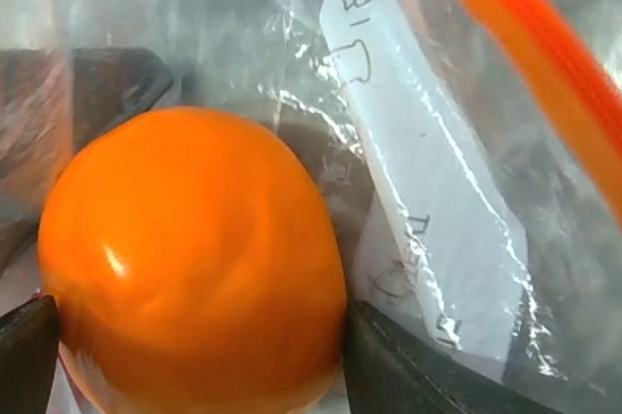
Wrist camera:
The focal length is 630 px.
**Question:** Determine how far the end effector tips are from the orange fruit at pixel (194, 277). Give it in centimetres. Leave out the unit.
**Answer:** 2.5

